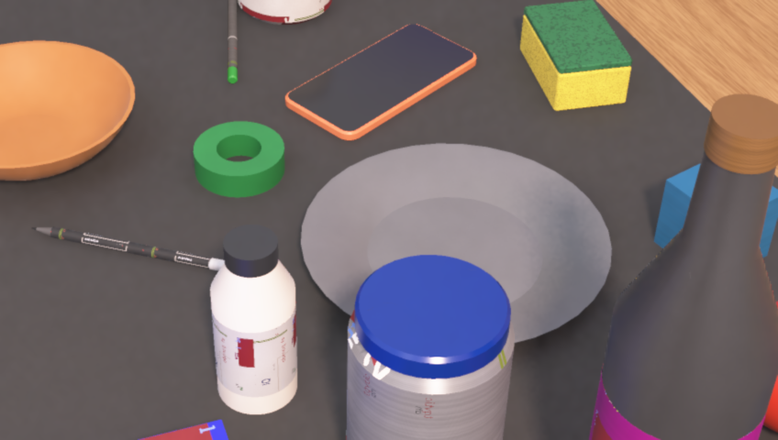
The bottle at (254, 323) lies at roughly 0.752 metres from the camera.
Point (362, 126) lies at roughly 1.008 metres from the camera.
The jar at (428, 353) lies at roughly 0.655 metres from the camera.
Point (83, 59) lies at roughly 1.022 metres from the camera.
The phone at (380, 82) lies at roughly 1.053 metres from the camera.
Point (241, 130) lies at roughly 0.982 metres from the camera.
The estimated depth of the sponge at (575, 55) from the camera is 1.030 metres.
